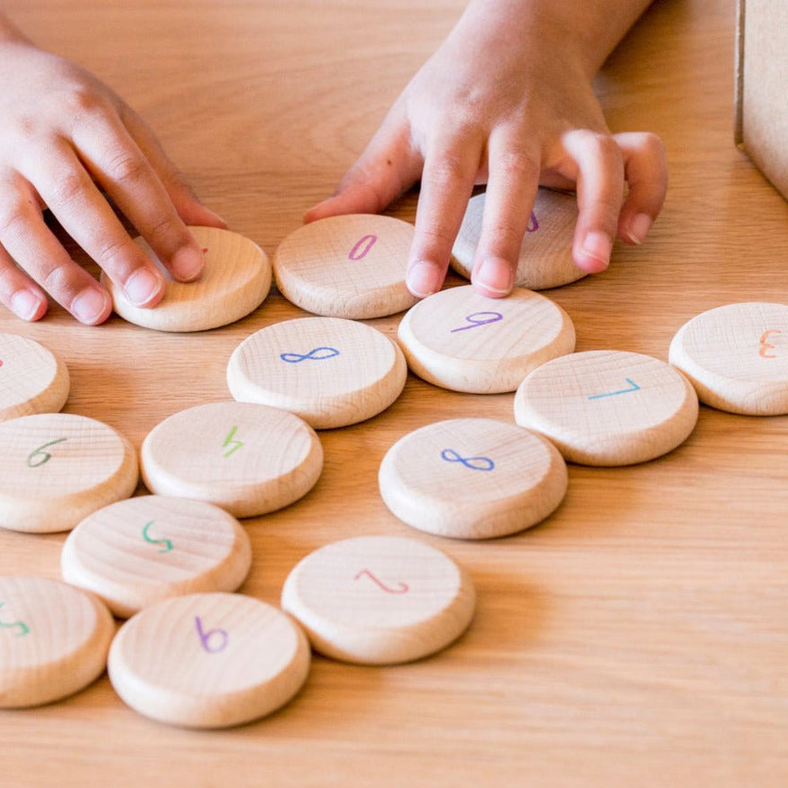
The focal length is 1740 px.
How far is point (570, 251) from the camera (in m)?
0.57
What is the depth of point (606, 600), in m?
0.45
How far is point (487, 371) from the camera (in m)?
0.52
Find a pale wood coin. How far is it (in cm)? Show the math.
Pixel: (207, 659)
Edge pixels: (108, 664), (309, 655)
Apparent size = √((309 - 108)² + (664 - 655)²) = 201 px
Real size ≈ 5.0 cm
Depth = focal length · real size / apparent size = 1740 · 5.0 / 201 = 43.3 cm
